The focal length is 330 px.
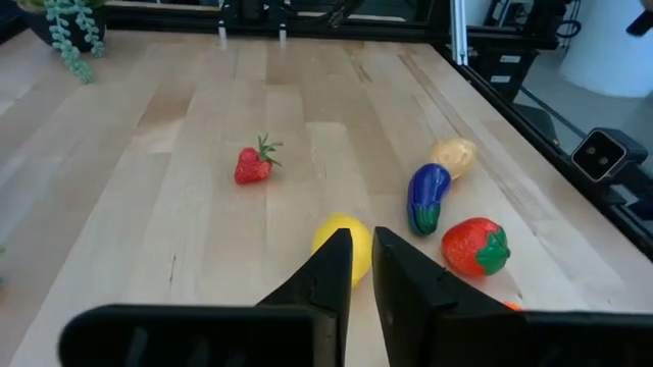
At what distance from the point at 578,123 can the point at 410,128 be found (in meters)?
2.422

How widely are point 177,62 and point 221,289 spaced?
0.401 m

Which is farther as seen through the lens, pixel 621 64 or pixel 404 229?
pixel 621 64

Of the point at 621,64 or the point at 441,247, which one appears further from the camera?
the point at 621,64

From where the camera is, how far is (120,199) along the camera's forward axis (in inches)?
10.94

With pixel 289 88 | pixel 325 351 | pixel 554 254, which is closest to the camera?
pixel 325 351

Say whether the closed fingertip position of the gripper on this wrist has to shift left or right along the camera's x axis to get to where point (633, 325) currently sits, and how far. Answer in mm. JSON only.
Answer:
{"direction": "right", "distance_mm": 22}

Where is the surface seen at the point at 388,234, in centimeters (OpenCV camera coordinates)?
(1.8, 1.5, 9.9)

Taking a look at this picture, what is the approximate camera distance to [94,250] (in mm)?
237

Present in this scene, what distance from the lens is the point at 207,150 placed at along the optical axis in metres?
0.340

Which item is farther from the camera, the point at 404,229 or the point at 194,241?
the point at 404,229

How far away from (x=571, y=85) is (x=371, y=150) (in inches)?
124.65

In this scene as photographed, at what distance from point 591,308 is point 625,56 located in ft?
10.293

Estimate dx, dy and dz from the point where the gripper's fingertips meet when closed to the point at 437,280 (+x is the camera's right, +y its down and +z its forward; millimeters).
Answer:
(13, 1, -40)

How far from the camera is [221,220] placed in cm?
27.1

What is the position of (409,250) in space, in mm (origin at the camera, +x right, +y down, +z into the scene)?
(21, 17, 87)

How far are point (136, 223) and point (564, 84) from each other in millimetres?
3361

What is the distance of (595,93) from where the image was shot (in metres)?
2.627

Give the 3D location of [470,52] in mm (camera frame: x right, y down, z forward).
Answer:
(292, -278, 679)

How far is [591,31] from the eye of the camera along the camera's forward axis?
8.359 feet

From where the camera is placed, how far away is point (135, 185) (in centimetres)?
29.2

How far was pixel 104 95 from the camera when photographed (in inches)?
15.81

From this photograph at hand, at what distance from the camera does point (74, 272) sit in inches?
8.75

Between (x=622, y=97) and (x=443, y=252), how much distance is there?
335.2 centimetres

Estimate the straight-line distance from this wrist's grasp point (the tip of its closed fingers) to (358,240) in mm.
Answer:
113

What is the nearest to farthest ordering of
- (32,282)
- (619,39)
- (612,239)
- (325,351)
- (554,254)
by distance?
(325,351)
(32,282)
(554,254)
(612,239)
(619,39)

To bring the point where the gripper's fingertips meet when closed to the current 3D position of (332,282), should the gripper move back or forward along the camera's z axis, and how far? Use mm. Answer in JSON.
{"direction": "back", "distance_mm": 41}
